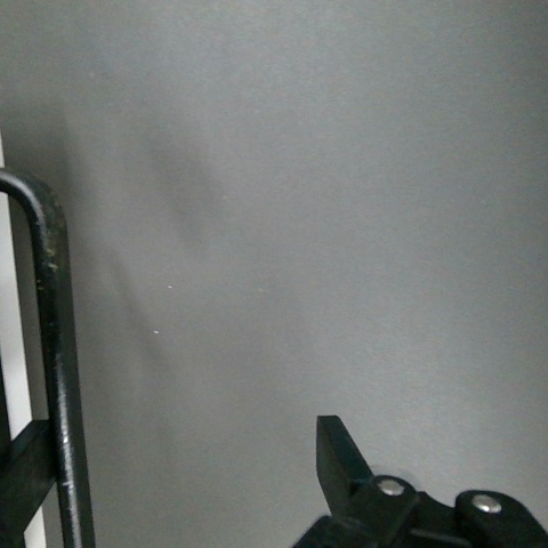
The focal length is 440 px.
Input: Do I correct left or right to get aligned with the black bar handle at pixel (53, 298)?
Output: The black bar handle at pixel (53, 298) lies to the gripper's left.
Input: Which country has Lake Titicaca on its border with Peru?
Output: Bolivia shares Lake Titicaca with Peru.
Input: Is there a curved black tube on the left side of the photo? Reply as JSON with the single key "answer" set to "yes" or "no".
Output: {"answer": "yes"}
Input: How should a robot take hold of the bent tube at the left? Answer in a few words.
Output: Grip its straight section firmly.
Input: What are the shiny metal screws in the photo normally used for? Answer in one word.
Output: Fastening
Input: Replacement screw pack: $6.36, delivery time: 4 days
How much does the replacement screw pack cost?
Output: The replacement screw pack costs $6.36.
